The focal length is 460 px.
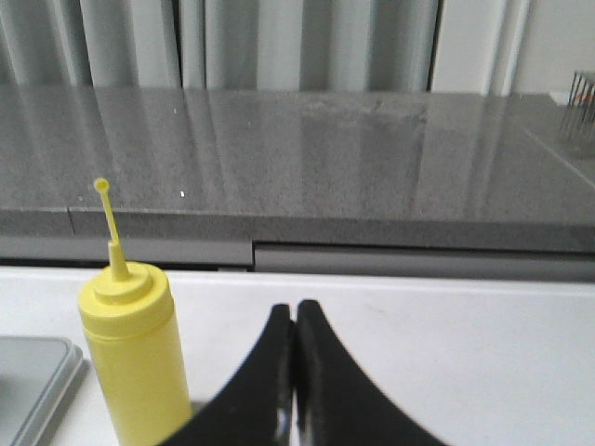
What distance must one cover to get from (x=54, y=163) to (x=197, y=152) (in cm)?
20.7

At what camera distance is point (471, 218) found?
54.7 cm

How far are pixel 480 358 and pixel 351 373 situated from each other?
0.456 m

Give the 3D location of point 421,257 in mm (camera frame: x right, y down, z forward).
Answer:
(163, 58, 589)

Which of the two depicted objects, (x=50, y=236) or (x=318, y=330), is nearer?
(x=318, y=330)

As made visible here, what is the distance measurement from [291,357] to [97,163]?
2.217ft

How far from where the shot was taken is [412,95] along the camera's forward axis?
3.429ft

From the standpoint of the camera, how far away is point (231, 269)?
2.008 ft

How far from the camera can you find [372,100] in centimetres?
100.4

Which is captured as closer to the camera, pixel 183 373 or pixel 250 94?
pixel 183 373

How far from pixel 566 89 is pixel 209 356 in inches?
40.42

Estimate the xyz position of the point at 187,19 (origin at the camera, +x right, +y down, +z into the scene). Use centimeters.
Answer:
(-24.2, -43.6, 104.0)

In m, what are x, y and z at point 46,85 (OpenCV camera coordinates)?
(-0.599, -0.308, 1.117)

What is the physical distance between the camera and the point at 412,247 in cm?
59.9

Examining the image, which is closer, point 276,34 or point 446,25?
point 446,25

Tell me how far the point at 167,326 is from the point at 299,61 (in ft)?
2.860

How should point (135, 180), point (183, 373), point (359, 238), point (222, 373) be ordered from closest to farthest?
point (183, 373) < point (222, 373) < point (359, 238) < point (135, 180)

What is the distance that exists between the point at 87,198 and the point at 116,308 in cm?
33.0

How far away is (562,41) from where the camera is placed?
1.022 metres

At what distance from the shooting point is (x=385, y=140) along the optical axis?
783 millimetres

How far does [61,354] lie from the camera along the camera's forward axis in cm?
43.4

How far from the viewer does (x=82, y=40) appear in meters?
1.099

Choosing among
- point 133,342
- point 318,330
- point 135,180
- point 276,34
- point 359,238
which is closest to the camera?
point 318,330
